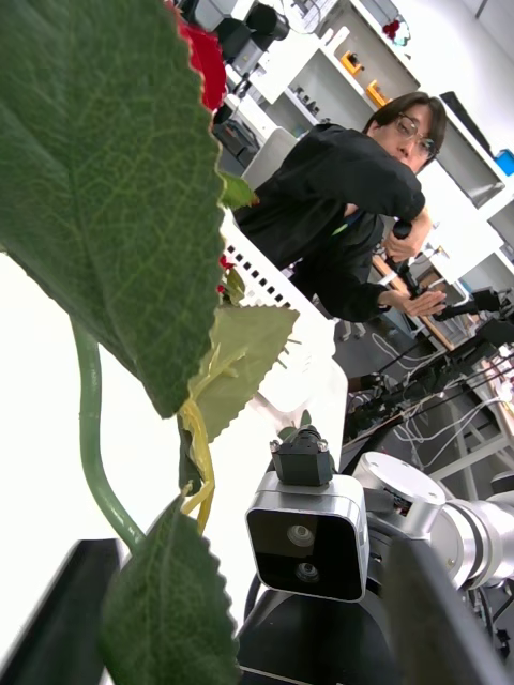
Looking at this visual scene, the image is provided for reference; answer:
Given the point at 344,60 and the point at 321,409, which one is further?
the point at 344,60

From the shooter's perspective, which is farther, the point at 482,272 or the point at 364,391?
the point at 482,272

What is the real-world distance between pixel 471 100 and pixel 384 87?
789 millimetres

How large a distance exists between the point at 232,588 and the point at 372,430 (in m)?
0.665

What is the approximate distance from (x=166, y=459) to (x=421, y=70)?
446.9 cm

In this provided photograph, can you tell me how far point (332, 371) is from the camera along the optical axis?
107.2 cm

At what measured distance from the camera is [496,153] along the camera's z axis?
142.81 inches

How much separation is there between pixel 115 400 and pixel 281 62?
3511mm

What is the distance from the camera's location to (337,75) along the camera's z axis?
12.964 feet

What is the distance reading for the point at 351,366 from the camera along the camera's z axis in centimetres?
332.2

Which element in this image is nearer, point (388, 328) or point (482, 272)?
point (482, 272)

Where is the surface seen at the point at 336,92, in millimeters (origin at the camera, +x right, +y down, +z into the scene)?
(791, -2420, 4017)

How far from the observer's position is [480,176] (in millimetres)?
3676

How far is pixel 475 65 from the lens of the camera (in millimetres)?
3629

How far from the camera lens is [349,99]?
403.9 centimetres

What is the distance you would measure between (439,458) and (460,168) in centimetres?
255.8

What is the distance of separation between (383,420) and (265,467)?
0.494 meters

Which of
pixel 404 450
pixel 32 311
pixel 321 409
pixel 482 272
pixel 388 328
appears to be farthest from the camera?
pixel 388 328

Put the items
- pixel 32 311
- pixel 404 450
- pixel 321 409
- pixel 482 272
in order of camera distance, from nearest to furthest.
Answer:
pixel 32 311 < pixel 321 409 < pixel 404 450 < pixel 482 272

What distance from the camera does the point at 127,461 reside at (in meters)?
0.495

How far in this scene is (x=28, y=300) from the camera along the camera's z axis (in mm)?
536

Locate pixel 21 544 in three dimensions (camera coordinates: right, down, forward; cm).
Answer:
(-20.6, 17.9, 36.8)

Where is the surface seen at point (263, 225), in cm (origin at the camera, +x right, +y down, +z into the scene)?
(2.4, -30.6, 109.2)
